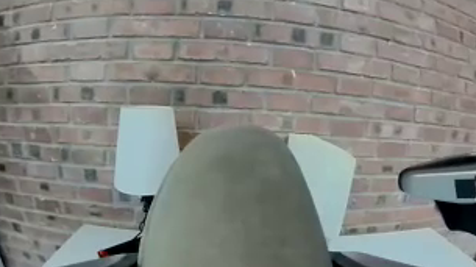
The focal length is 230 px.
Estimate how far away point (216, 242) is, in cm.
7.1
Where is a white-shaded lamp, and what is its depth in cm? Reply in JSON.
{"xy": [145, 138], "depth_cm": 45.5}
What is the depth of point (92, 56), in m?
0.55
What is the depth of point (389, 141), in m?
0.67
